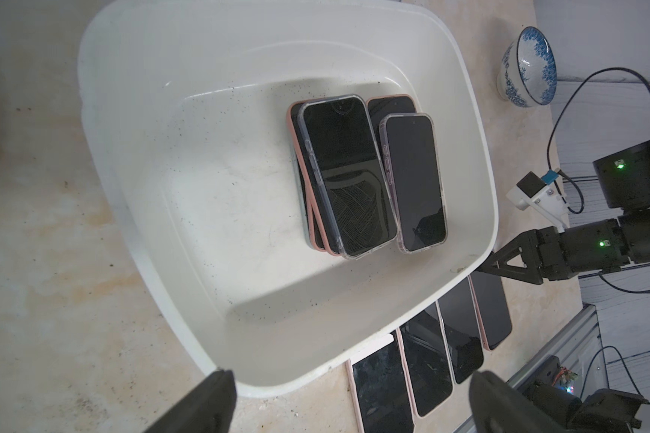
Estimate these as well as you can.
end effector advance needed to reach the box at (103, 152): 8.5 cm.
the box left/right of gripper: Left.
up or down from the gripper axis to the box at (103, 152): Up.
